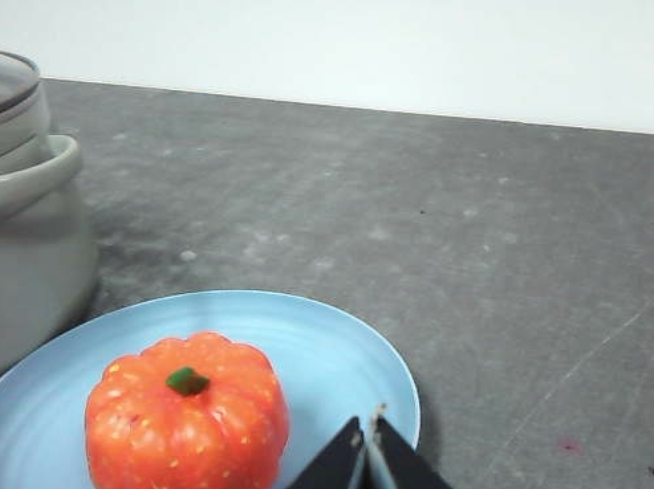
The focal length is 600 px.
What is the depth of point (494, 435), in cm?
29.3
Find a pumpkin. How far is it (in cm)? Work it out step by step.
Pixel: (186, 427)
Opposite edges: (85, 433), (288, 422)
Span in pixels = sqrt((288 - 85)^2 + (433 - 422)^2) = 203 px
Actual span: about 7.6 cm
Depth = focal length * actual span / span in pixels = 600 * 7.6 / 203 = 22.5 cm
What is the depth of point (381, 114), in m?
0.742
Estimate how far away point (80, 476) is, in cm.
26.6
